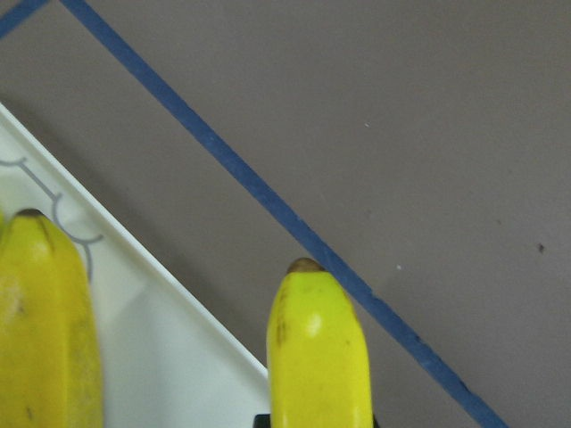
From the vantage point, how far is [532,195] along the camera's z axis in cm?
22.8

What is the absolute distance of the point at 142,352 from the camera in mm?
198

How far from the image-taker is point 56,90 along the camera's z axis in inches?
8.62

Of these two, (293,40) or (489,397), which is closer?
(489,397)

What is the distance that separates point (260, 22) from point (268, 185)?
9.5 centimetres

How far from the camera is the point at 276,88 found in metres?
0.228

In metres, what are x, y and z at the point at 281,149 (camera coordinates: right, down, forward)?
(-0.002, -0.036, 0.222)

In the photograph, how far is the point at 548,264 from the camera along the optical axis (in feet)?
0.728

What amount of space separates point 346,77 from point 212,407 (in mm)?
185

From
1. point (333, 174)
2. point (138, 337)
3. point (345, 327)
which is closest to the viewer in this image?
point (345, 327)

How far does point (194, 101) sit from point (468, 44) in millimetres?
161

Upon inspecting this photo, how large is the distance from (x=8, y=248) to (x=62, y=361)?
0.053 m

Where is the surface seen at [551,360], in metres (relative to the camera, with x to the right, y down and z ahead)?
(0.137, 0.074, 0.213)

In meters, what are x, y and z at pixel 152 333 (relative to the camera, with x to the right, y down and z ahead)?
(-0.064, 0.057, 0.200)

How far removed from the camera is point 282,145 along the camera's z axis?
0.223 meters

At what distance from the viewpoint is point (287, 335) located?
11.9cm

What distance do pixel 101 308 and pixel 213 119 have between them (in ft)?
0.365

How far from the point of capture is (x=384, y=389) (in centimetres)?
20.5

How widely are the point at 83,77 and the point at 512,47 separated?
0.799 ft

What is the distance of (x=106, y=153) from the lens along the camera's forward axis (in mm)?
215

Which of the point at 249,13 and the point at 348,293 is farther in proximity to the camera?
the point at 249,13

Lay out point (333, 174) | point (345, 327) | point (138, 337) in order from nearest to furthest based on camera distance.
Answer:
point (345, 327) → point (138, 337) → point (333, 174)

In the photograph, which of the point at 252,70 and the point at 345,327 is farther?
the point at 252,70
